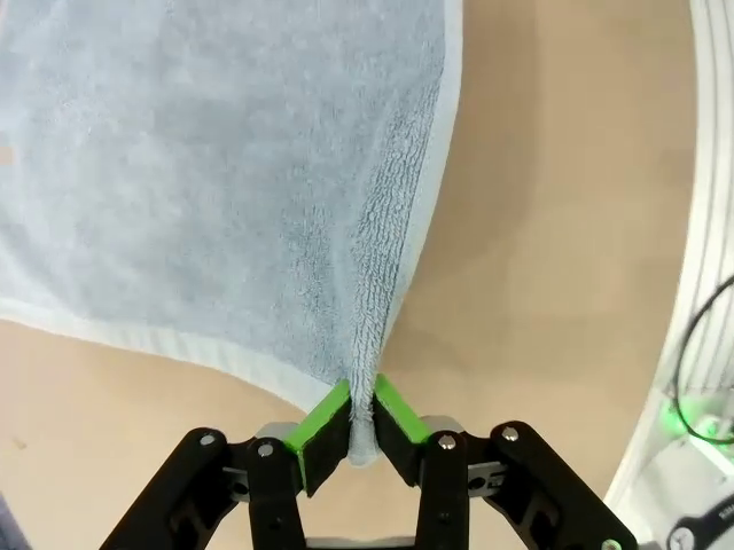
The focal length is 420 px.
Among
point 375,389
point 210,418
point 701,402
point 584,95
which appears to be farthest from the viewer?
point 701,402

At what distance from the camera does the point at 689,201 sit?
0.586 feet

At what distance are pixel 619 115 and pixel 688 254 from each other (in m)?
0.237

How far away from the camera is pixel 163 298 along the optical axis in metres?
0.210

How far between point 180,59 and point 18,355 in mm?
254

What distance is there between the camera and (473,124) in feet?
0.593

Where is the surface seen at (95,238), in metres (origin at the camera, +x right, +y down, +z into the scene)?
(-0.152, -0.024, 0.200)

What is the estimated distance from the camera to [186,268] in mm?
204

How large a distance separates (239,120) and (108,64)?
93 millimetres

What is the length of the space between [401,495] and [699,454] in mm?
353

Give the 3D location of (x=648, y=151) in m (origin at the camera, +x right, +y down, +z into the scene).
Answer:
(0.147, -0.068, 0.175)

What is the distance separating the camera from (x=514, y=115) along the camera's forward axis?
178mm

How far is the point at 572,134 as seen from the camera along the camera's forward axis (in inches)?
6.98

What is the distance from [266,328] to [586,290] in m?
0.167

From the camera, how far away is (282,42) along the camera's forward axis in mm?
172

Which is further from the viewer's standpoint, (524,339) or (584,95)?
(524,339)

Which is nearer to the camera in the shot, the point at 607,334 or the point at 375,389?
the point at 375,389

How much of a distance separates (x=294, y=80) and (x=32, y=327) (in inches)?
9.83

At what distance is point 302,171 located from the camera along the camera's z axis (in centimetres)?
18.6

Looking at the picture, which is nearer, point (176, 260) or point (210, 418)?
point (176, 260)

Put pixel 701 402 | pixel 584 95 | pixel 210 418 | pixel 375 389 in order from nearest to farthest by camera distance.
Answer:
1. pixel 375 389
2. pixel 584 95
3. pixel 210 418
4. pixel 701 402

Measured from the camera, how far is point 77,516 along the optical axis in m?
0.285

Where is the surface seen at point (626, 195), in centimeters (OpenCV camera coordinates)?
(13.4, -4.5, 18.2)
